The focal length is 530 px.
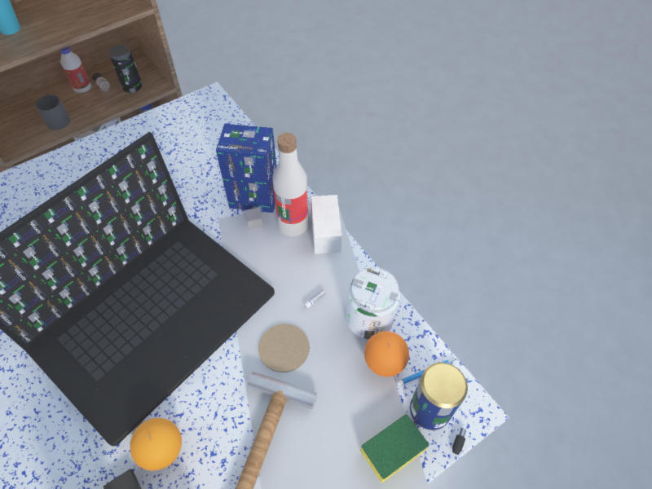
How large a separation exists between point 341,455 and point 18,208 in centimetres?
79.3

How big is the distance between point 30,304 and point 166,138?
1.570 feet

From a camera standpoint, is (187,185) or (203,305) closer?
(203,305)

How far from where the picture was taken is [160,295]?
37.18 inches

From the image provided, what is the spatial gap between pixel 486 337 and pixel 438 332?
0.142 m

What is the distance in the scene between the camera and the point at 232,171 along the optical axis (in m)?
0.973

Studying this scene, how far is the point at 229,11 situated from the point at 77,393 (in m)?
2.165

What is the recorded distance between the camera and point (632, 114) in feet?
7.101

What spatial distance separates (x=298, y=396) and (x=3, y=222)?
2.253 ft

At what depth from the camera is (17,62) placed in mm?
1414

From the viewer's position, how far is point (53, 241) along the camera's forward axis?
823 millimetres

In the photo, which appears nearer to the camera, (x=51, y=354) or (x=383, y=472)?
(x=383, y=472)

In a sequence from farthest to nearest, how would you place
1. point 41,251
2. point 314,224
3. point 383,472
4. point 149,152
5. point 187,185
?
1. point 187,185
2. point 314,224
3. point 149,152
4. point 41,251
5. point 383,472

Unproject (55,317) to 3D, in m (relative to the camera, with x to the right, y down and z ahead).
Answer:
(-0.457, 0.123, 0.903)

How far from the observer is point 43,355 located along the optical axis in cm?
88.2

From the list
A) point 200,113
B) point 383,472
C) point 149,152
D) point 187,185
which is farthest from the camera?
point 200,113

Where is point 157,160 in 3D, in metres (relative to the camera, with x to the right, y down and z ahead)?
(-0.284, -0.143, 0.903)

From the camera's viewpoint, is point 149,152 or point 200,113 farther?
point 200,113

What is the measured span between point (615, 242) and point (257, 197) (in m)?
1.369

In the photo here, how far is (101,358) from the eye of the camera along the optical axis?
0.879 metres

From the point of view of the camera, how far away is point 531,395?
1519 mm

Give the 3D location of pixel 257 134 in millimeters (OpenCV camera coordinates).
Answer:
(-123, -195, 952)

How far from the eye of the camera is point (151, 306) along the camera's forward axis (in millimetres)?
932
